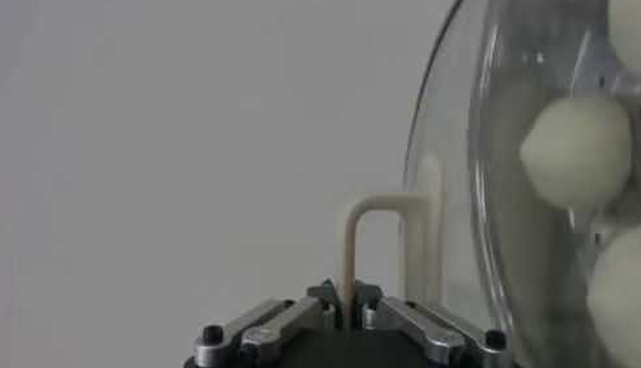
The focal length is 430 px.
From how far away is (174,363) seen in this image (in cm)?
52.5

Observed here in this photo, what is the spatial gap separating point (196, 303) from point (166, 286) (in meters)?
0.042

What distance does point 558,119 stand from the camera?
0.847 ft

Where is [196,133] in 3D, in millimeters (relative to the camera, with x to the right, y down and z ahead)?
(-145, -59, 505)

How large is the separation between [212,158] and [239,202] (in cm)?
6.1

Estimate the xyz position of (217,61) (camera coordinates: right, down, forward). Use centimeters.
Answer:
(-11.9, -14.1, 49.8)

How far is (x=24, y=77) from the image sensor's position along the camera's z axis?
505mm

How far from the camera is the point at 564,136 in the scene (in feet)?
0.821

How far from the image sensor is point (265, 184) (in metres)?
0.505

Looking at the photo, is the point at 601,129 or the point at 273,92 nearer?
the point at 601,129

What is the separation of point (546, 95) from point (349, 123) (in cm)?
23.9

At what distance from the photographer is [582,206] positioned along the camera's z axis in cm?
26.4

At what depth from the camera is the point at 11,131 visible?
0.511 metres

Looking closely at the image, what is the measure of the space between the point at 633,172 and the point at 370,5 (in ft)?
1.093

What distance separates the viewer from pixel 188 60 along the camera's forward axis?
0.499 meters

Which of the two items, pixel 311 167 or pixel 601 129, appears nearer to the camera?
pixel 601 129

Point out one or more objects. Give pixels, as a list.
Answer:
- cover (520, 268)
